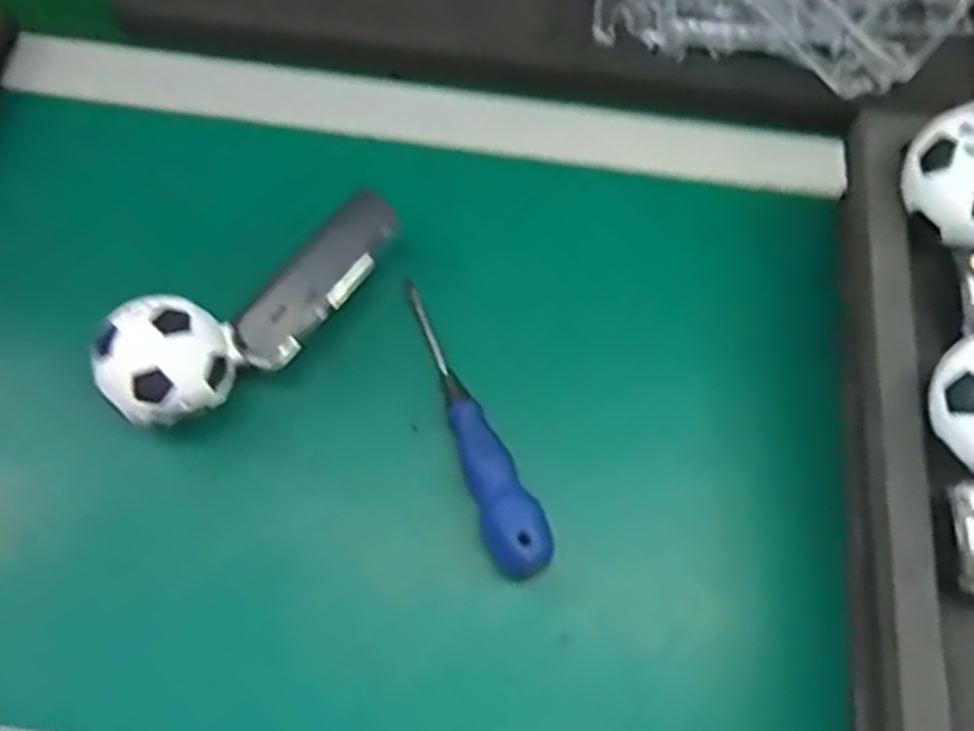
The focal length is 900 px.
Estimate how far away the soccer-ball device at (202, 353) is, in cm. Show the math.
Edges: (93, 374), (398, 228)
True span ≈ 17.3 cm
Apparent span = √((398 − 93)² + (374 − 228)²) = 338 px
Distance from the camera = focal length × true span / apparent span = 900 × 17.3 / 338 = 46.1 cm
